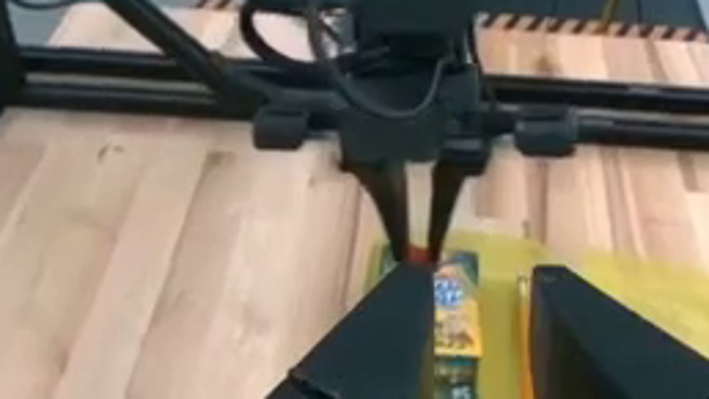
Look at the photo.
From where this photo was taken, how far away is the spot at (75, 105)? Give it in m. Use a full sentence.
The spot at (75, 105) lies at roughly 0.834 m from the camera.
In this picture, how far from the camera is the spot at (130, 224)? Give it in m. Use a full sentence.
The spot at (130, 224) is at a depth of 0.726 m.
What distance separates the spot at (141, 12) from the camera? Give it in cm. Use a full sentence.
Seen from the camera, the spot at (141, 12) lies at a depth of 75.9 cm.
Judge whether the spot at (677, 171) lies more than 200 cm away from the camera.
no
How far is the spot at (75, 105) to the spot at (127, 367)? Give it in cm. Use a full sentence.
The spot at (127, 367) lies at a distance from the spot at (75, 105) of about 30.8 cm.
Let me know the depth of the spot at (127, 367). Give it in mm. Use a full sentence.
Seen from the camera, the spot at (127, 367) lies at a depth of 624 mm.
